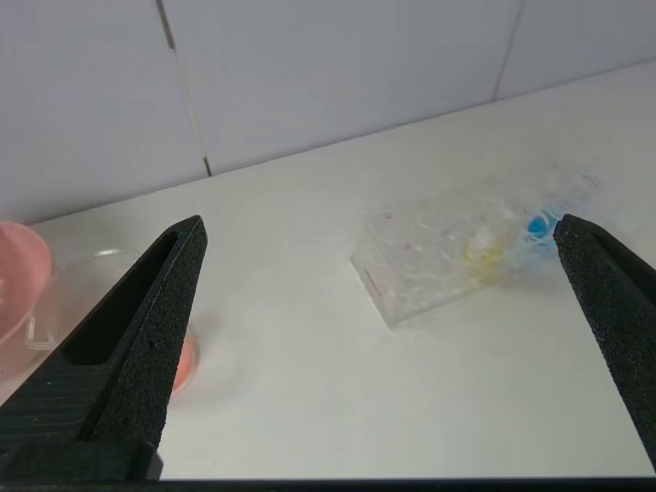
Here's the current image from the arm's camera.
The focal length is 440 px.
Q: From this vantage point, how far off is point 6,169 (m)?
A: 0.425 m
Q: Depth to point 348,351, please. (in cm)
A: 38.6 cm
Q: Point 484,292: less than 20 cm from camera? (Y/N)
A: N
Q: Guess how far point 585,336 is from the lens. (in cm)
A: 38.7 cm
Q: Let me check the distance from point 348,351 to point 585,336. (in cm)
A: 21.5 cm
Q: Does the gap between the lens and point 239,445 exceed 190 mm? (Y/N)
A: Y
